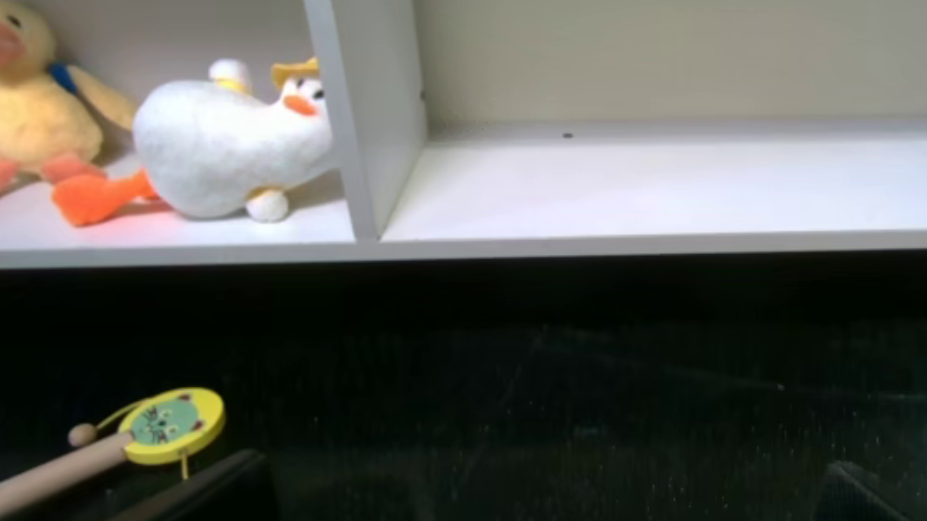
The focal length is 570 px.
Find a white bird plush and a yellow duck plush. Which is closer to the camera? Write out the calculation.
White bird plush: pixel (230, 148), depth ≈ 31.1 cm
Yellow duck plush: pixel (46, 124), depth ≈ 38.1 cm
Comparison: 31.1 < 38.1
Answer: white bird plush
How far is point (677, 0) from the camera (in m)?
0.412
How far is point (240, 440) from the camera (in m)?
0.305
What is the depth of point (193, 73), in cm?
42.9
